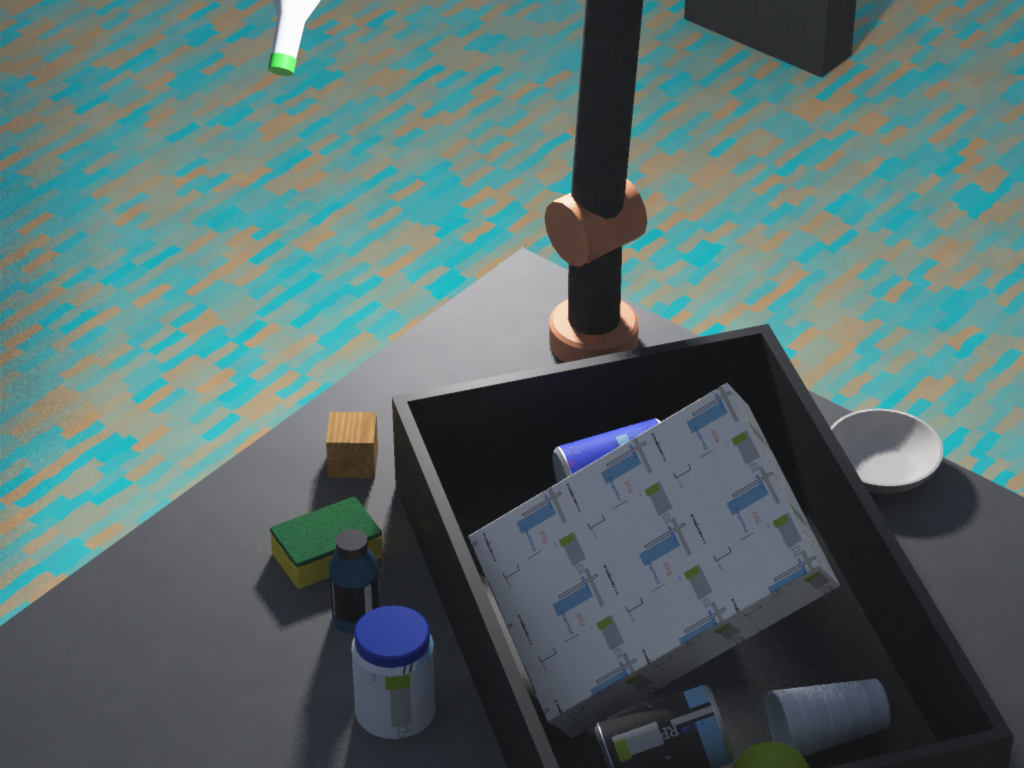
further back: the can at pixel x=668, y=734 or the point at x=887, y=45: The point at x=887, y=45.
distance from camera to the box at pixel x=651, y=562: 2.49 m.
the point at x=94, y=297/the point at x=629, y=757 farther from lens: The point at x=94, y=297.
